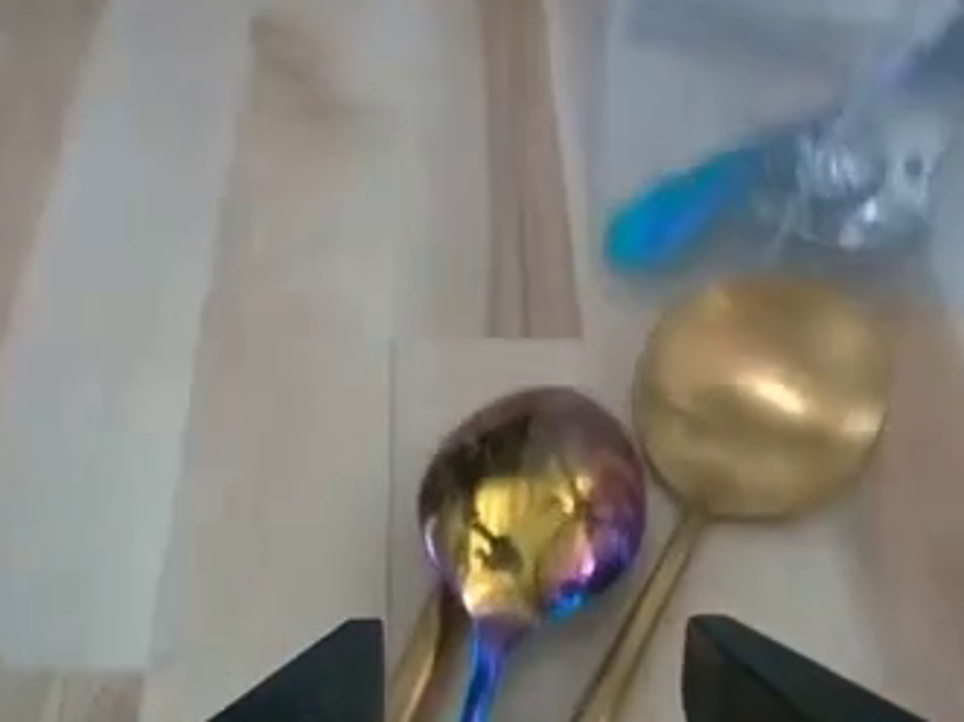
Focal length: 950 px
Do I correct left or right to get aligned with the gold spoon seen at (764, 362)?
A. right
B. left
A. right
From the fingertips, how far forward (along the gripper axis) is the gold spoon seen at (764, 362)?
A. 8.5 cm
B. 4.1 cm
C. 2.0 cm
A. 8.5 cm
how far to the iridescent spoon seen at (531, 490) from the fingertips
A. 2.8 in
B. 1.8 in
A. 2.8 in
